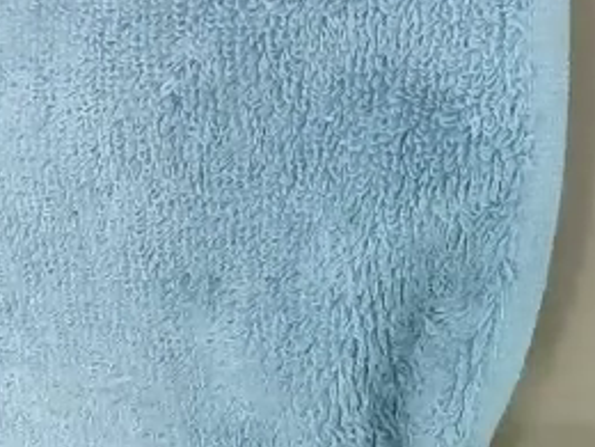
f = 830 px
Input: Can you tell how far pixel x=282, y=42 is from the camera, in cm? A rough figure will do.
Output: ~13 cm.
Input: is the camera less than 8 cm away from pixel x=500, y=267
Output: No.
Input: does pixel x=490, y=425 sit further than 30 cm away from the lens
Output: No.
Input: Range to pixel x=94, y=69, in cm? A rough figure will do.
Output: ~13 cm.
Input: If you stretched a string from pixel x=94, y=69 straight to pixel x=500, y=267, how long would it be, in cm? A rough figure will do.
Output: ~7 cm.
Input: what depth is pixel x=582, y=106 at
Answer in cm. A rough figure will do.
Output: ~13 cm.
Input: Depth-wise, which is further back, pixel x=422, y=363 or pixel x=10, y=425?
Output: Pixel x=10, y=425.
